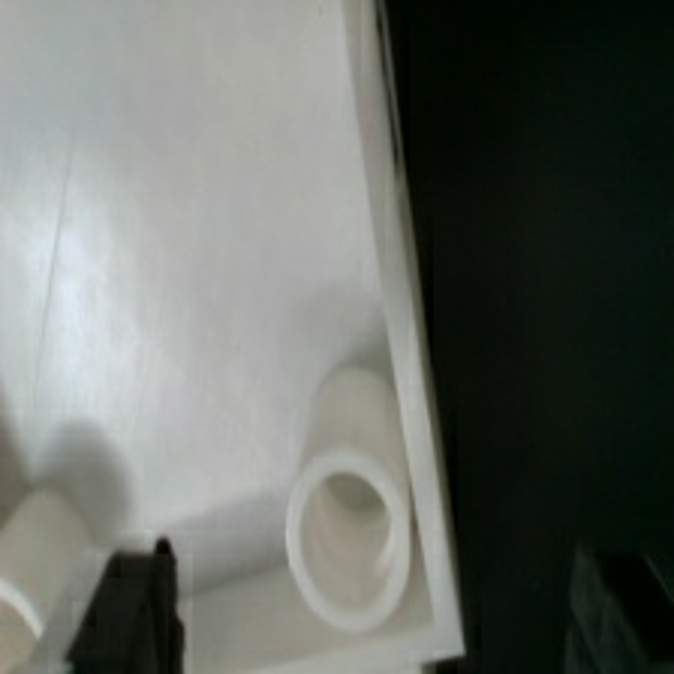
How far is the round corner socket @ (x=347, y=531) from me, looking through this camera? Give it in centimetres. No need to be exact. The depth is 14 cm.
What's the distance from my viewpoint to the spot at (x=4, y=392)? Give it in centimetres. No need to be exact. It's 16 cm away.
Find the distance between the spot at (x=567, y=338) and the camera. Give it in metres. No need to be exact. Roughly 0.14 m.
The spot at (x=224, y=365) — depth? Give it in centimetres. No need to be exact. Roughly 15 cm from the viewpoint.
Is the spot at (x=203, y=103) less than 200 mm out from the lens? Yes.
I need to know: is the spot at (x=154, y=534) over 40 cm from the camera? No.
